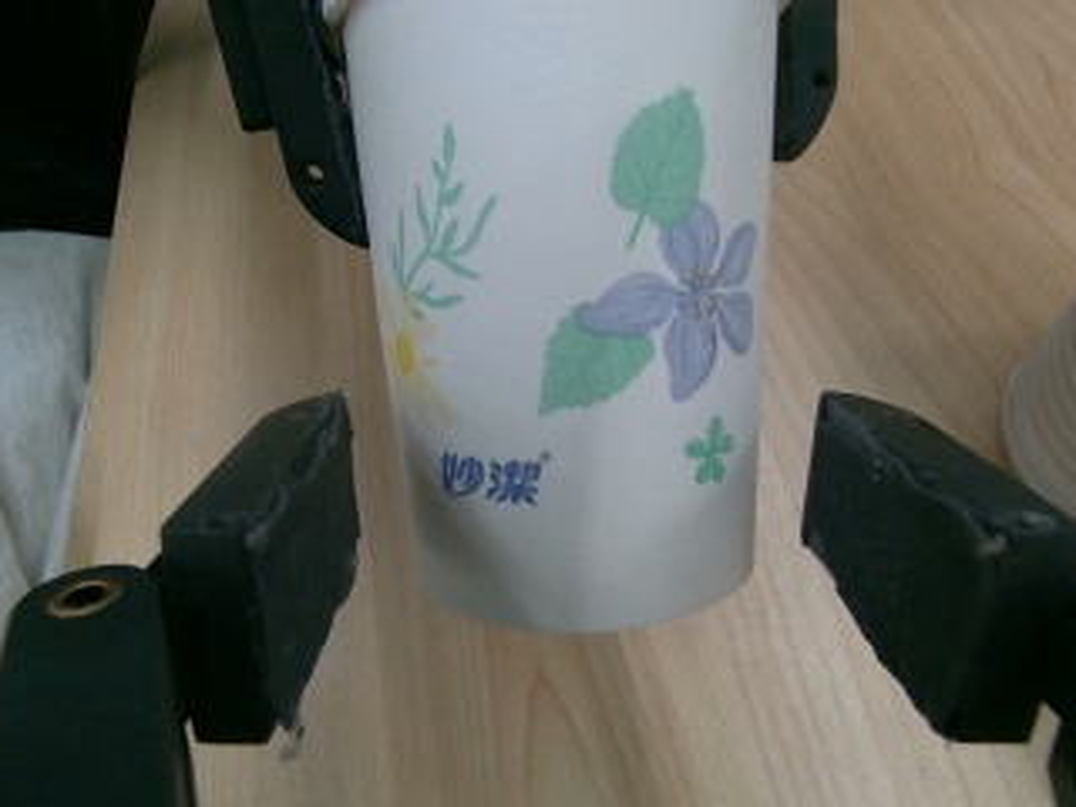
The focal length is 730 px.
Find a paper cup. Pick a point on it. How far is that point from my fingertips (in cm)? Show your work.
Where the fingertips would meet: pixel (579, 458), depth ≈ 11.2 cm
Paper cup: pixel (566, 119), depth ≈ 8.6 cm
Ahead = object depth - fingertip depth = 8.6 - 11.2 = -2.6 cm
Right of the fingertips ≈ -0.4 cm
Down from the fingertips ≈ -4.2 cm
Distance = √(ahead² + right² + down²) = √((-2.6)² + (-0.4)² + (-4.2)²) = 5.0 cm
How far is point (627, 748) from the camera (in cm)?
16.8
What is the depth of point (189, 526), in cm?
6.5
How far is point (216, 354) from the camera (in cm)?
24.4
